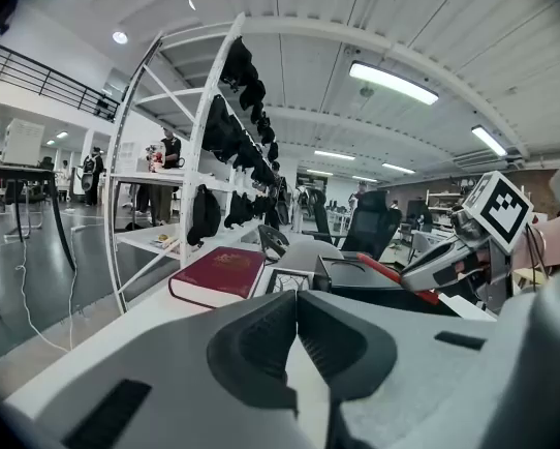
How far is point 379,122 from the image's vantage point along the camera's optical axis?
8.086 feet

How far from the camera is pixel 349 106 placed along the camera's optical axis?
222.4 centimetres

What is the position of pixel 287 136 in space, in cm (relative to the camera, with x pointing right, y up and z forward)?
(19.1, 249.6, 400.4)

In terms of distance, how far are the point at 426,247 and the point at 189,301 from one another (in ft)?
8.60

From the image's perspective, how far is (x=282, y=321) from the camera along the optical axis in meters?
0.09

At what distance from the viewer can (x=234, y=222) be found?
1018mm

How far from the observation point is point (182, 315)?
0.23 meters

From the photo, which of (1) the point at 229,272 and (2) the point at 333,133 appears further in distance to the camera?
(2) the point at 333,133

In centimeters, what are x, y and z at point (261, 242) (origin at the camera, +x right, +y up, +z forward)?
(-17.7, -17.7, 151.6)

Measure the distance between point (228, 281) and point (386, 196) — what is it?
1.06 meters

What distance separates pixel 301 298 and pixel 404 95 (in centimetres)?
307.5

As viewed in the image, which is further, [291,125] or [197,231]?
[291,125]

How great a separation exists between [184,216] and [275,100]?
3.05m

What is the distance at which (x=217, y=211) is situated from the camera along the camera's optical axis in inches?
26.71

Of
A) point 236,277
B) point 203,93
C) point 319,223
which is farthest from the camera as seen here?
point 319,223

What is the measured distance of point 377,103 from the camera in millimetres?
1928

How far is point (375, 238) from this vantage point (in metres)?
0.97

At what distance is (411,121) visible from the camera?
2.03m

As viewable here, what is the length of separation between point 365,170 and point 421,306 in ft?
16.16

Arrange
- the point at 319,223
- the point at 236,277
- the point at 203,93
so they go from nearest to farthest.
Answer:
the point at 236,277 < the point at 203,93 < the point at 319,223

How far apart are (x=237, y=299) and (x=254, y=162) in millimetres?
1113

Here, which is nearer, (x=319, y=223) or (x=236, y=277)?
(x=236, y=277)

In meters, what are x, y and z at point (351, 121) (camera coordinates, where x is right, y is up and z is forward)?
(1.476, 2.153, 2.662)
